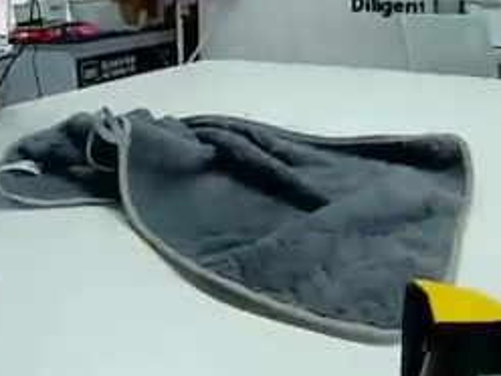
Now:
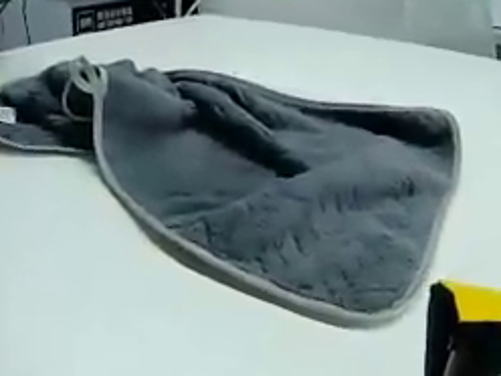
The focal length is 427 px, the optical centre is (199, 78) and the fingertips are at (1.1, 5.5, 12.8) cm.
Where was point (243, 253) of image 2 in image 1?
[277, 285]
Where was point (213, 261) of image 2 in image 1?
[248, 295]
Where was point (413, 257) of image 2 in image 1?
[436, 275]
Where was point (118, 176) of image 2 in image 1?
[146, 222]
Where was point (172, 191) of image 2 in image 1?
[201, 232]
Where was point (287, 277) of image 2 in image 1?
[322, 304]
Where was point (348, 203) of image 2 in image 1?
[370, 230]
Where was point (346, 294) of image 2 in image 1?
[379, 314]
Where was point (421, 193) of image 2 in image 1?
[437, 214]
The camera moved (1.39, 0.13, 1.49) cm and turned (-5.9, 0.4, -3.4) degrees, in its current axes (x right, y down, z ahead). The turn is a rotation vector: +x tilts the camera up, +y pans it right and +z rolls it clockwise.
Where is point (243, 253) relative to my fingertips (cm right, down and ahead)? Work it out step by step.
In image 1: (277, 285)
Lens distortion: too large to triangulate
Estimated depth ≈ 25.7 cm
Right of the camera ≈ 2.8 cm
Down from the camera ≈ 11.3 cm
Offset = (right, down, depth) − fingertips = (2.8, 11.3, 25.7) − (1.1, 5.5, 12.8) = (1.7, 5.8, 12.9) cm
Between the fingers? no
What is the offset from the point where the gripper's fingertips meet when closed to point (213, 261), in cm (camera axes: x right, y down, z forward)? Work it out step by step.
In image 1: (248, 295)
Lens distortion: too large to triangulate
Estimated depth ≈ 25.3 cm
Right of the camera ≈ 0.9 cm
Down from the camera ≈ 11.6 cm
Offset = (right, down, depth) − fingertips = (0.9, 11.6, 25.3) − (1.1, 5.5, 12.8) = (-0.2, 6.1, 12.5) cm
Between the fingers? no
